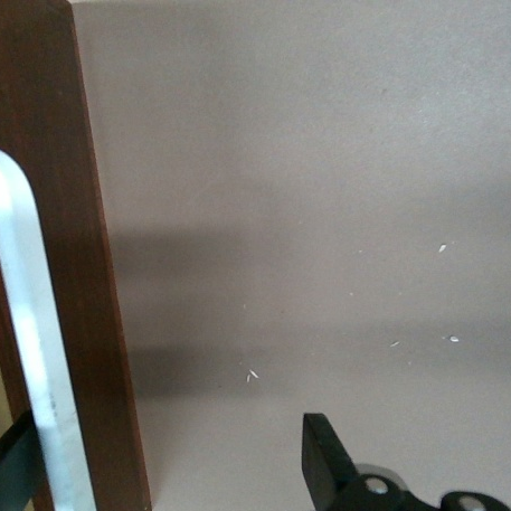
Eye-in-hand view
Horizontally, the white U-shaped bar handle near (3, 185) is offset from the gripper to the left.
